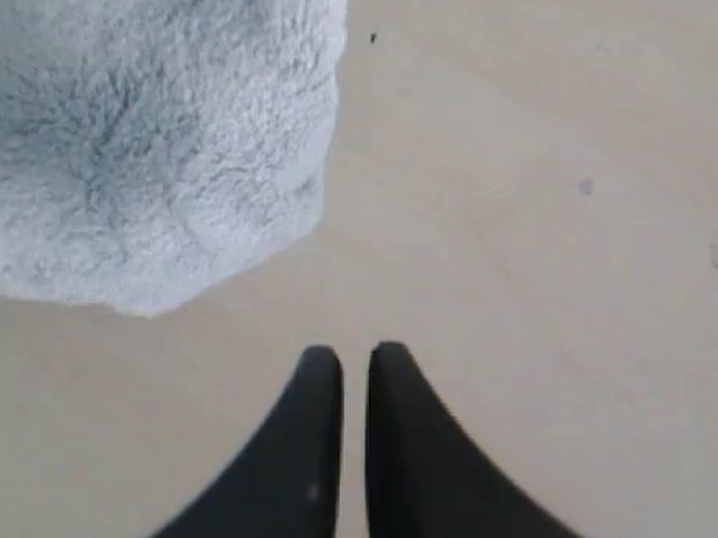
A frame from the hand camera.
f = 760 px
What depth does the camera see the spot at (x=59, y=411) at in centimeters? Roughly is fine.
24 cm
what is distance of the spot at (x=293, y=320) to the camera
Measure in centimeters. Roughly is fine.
23 cm
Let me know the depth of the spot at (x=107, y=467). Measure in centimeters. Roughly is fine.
24 cm
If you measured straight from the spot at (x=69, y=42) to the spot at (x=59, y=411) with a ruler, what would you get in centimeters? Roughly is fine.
11 cm
